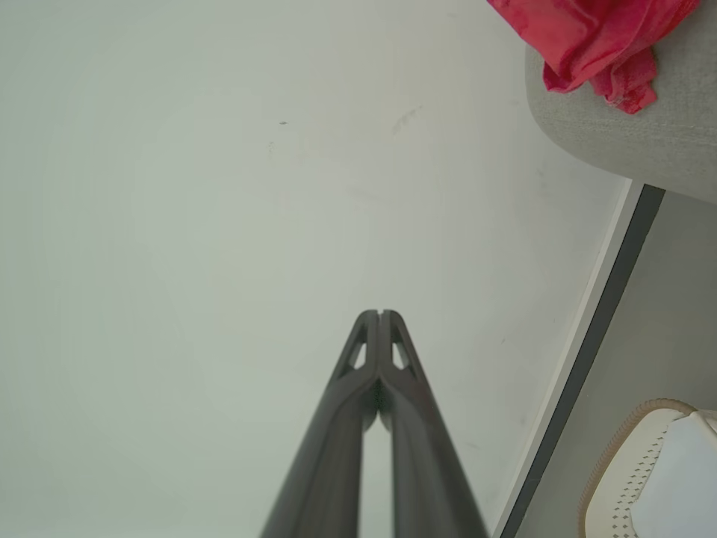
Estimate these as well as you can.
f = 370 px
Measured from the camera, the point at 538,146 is 52.8 cm away.
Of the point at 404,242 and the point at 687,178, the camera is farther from the point at 404,242.
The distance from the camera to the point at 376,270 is 59.9 cm.
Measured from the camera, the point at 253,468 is 77.1 cm away.
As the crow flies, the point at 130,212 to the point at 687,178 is 65.2 cm.
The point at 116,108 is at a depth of 51.2 cm.
